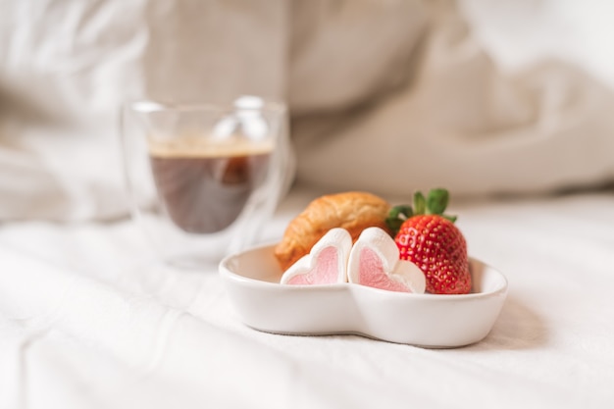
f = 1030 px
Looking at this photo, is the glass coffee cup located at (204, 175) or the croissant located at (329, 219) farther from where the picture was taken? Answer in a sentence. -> Comparing the croissant located at (329, 219) and the glass coffee cup located at (204, 175), the more distant object is the glass coffee cup.
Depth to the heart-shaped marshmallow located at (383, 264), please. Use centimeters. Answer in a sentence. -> Measured from the camera, the heart-shaped marshmallow located at (383, 264) is 46.9 centimeters away.
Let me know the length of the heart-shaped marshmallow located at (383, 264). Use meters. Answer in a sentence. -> The estimate for the length of the heart-shaped marshmallow located at (383, 264) is 0.038 meters.
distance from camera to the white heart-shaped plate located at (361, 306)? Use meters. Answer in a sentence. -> The white heart-shaped plate located at (361, 306) sits 0.462 meters from the camera.
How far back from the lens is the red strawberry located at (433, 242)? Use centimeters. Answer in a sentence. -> The camera is separated from the red strawberry located at (433, 242) by 48.8 centimeters.
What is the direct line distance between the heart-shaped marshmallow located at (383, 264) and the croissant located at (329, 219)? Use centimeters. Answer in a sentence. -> The heart-shaped marshmallow located at (383, 264) and the croissant located at (329, 219) are 5.7 centimeters apart.
